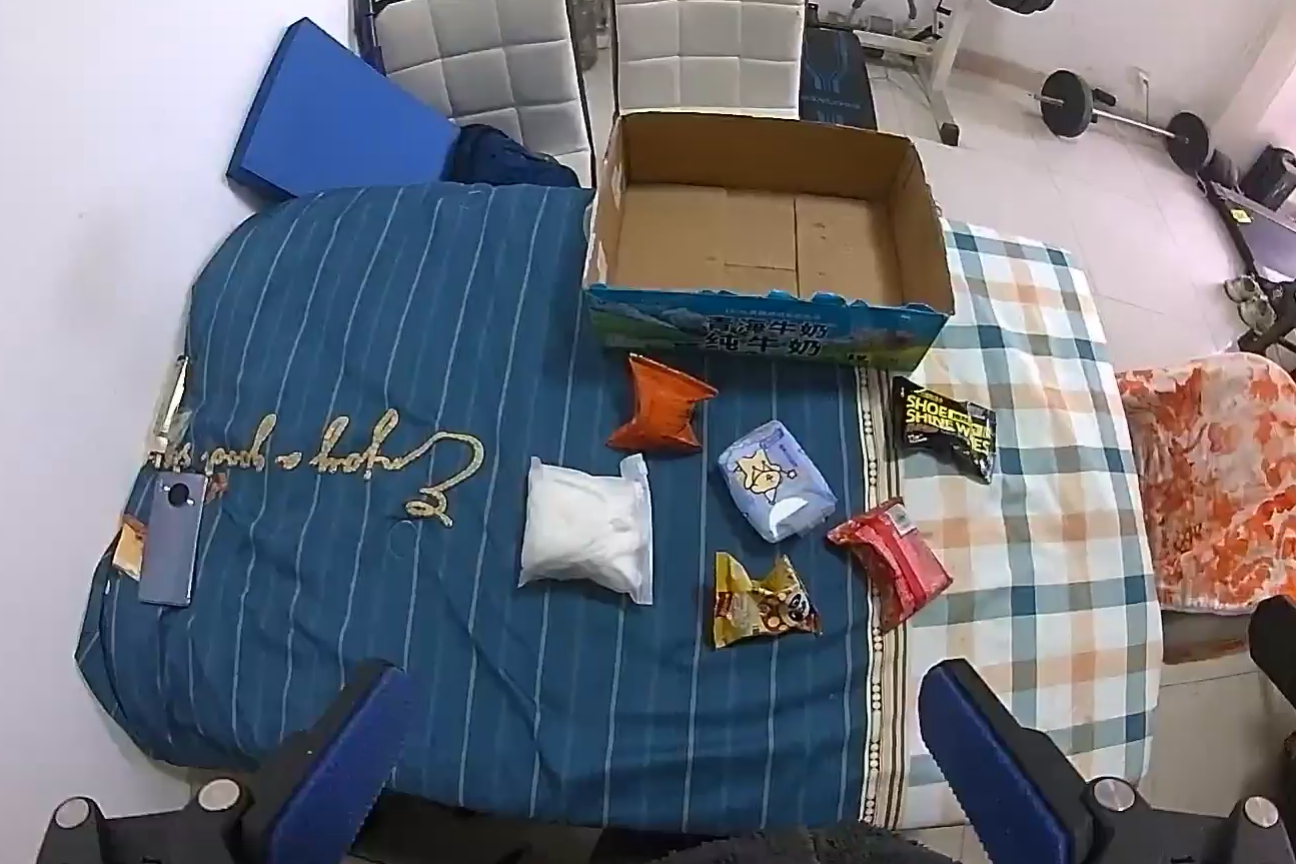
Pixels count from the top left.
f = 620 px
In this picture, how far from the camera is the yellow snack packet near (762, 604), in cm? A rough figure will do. 48 cm
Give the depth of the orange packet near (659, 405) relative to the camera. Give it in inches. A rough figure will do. 21 in
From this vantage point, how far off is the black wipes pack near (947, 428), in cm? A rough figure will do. 54 cm
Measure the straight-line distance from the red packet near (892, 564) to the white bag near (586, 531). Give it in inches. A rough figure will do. 10 in
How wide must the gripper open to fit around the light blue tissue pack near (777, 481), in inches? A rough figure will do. 3 in
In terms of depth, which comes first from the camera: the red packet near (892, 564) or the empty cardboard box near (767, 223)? the red packet
